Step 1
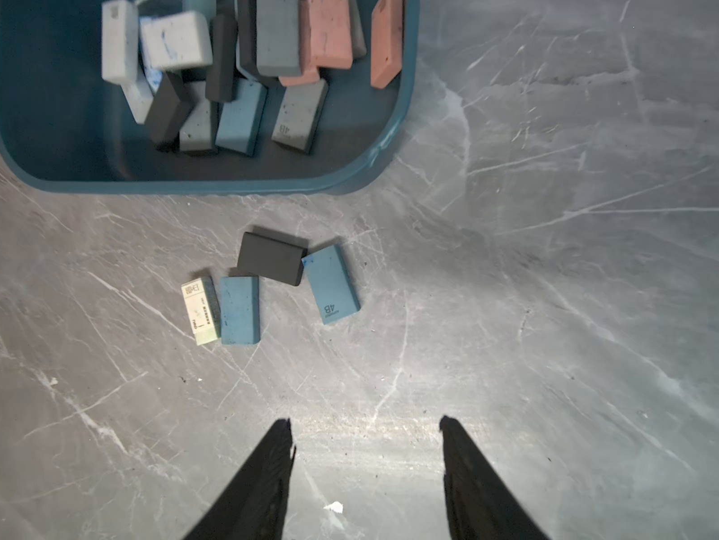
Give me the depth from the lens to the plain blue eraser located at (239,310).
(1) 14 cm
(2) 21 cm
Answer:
2
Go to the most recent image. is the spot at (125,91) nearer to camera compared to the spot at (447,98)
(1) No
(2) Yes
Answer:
1
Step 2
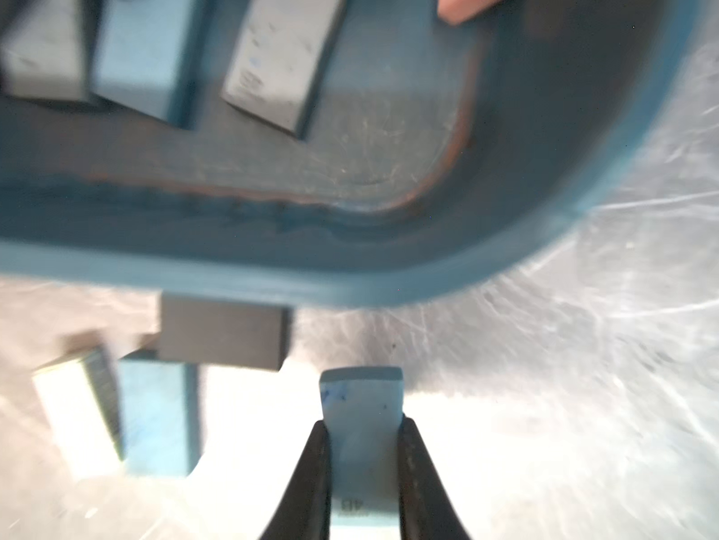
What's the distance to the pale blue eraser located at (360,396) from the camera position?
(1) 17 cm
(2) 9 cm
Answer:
2
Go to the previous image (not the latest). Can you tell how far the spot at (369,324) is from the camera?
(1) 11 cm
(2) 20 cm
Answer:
2
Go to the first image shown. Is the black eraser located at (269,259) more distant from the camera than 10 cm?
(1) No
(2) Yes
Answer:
2
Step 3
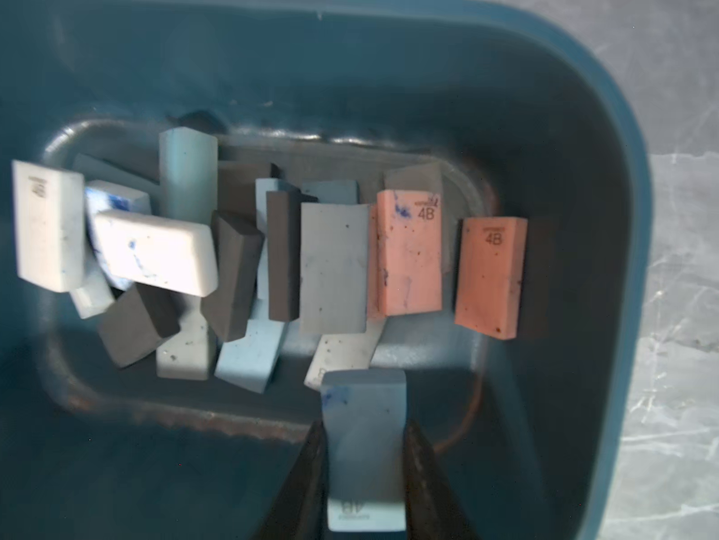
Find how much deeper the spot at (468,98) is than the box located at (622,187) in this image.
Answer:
2 cm
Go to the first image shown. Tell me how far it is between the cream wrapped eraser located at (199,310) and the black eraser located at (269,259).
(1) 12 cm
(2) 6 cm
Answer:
2
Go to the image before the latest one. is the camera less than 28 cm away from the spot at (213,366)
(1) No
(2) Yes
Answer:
2
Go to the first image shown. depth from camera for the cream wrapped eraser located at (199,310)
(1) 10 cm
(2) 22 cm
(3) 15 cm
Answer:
2
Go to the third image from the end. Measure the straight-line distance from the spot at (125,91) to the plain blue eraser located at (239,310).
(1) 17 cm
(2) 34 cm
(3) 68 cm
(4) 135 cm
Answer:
1
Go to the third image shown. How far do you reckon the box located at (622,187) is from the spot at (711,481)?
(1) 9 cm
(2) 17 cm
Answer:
2
